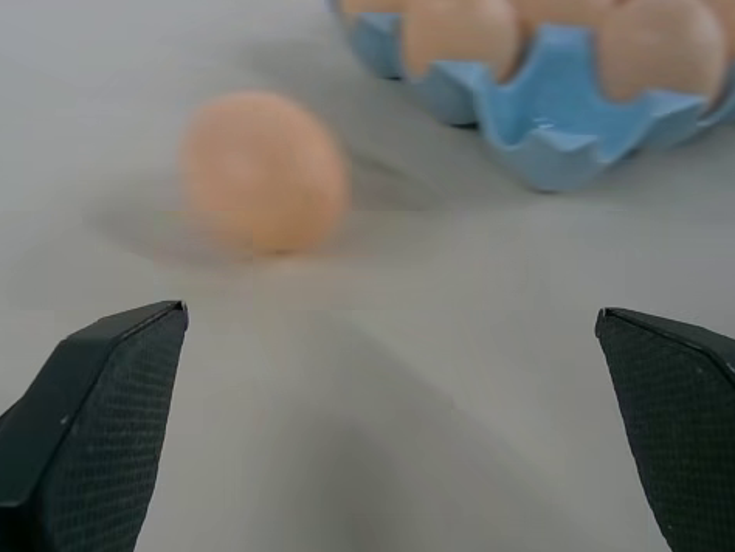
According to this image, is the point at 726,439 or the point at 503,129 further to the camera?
the point at 503,129

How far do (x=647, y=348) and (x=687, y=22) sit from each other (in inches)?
6.62

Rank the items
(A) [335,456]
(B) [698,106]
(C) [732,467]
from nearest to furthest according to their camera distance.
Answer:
(C) [732,467]
(A) [335,456]
(B) [698,106]

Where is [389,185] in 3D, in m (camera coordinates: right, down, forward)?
(0.007, -0.029, 0.201)

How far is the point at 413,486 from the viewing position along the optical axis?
119 millimetres

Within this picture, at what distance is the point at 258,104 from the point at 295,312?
57 millimetres

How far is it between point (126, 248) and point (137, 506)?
0.102 metres

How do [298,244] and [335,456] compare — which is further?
[298,244]

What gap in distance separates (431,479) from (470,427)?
16mm

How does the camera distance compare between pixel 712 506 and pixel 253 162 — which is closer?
pixel 712 506

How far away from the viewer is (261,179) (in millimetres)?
159

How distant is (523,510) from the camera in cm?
11.4

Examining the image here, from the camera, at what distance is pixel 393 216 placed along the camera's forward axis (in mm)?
187

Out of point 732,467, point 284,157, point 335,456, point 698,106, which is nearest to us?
point 732,467

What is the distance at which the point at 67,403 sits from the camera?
6.4cm

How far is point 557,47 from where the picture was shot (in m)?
0.209

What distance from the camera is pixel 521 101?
21.2 centimetres

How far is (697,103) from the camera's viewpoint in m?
0.198

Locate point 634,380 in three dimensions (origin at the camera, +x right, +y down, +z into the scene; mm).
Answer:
(40, 16, 93)

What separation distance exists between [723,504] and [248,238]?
0.127m

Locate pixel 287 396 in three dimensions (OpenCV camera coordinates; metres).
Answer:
(-0.017, 0.026, 0.131)

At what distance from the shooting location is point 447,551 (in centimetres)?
10.9

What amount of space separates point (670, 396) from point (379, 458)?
6.0 centimetres
